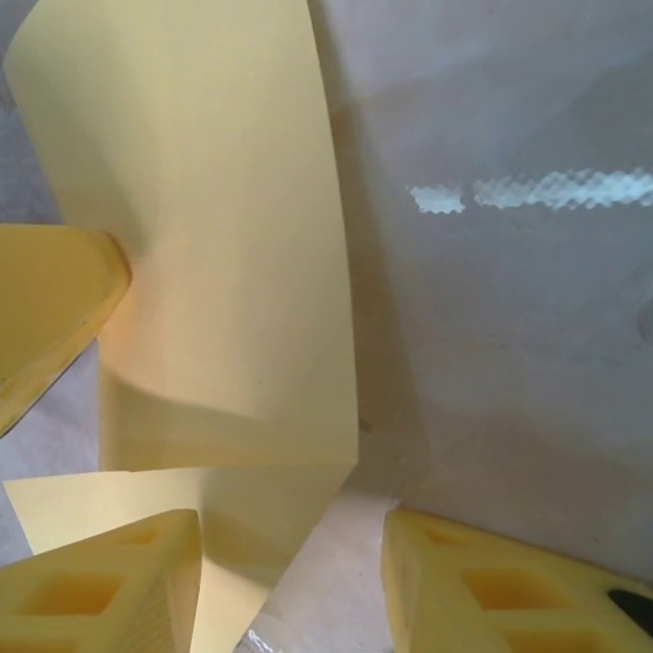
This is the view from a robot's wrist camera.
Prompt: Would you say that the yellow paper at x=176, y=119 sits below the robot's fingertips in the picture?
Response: No.

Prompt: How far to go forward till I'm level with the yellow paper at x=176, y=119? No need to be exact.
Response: 4 centimeters more.

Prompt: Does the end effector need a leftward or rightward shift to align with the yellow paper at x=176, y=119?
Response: left

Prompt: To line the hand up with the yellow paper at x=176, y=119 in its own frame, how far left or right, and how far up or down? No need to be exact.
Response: It's 2 centimeters to the left and 6 centimeters up in the gripper's frame.

